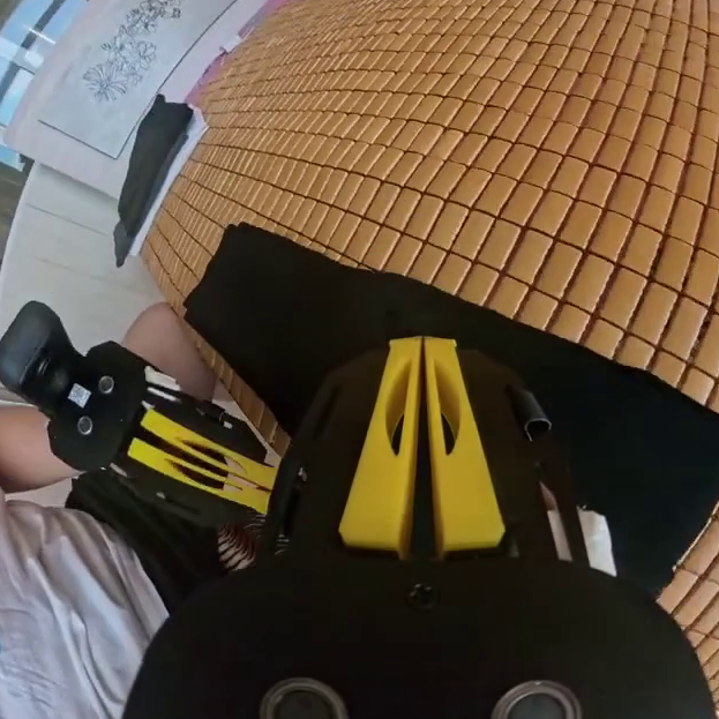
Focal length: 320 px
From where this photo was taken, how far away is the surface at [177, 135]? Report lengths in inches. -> about 20.2 in
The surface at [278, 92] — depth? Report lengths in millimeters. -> about 415 mm
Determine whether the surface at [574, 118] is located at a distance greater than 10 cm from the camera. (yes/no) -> yes
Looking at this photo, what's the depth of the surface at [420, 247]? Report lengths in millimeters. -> about 240 mm
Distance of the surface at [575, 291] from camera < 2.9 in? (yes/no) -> no
